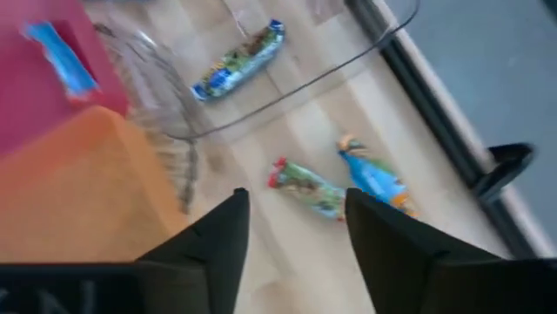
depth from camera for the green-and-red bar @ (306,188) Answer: Roughly 314 mm
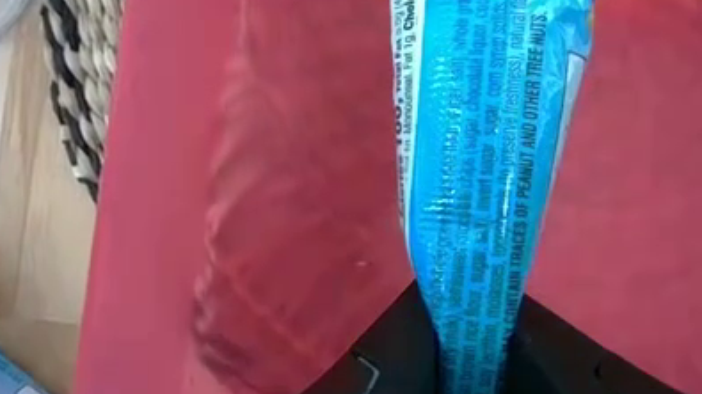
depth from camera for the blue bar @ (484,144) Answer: Roughly 79 mm
